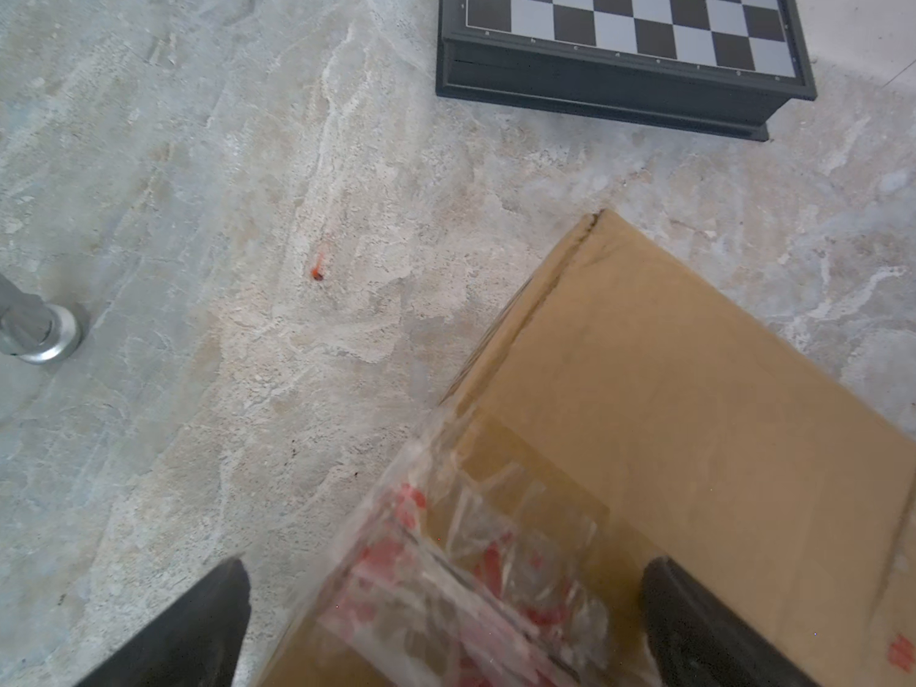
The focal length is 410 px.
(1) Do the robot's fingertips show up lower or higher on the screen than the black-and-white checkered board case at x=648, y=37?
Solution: The robot's fingertips are lower in the image.
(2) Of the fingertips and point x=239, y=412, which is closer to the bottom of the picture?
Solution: The fingertips are nearer the bottom of the picture than point x=239, y=412.
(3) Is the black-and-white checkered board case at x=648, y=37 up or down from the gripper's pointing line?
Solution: You'd move up.
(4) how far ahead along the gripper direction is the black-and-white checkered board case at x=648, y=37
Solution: That'd be 10.0 inches.
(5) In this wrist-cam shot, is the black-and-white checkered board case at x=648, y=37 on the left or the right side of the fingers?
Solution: My answer: right.
